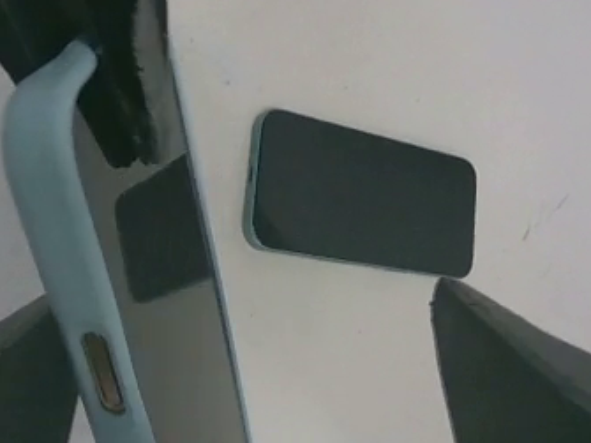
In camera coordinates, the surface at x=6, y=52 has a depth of 12.3 centimetres.
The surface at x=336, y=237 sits 34.8 centimetres from the camera.
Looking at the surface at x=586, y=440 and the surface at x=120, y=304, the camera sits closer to the surface at x=586, y=440.
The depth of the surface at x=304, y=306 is 34.1 centimetres.
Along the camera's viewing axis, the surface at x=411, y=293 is 38.1 centimetres out.
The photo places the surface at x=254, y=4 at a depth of 34.2 centimetres.
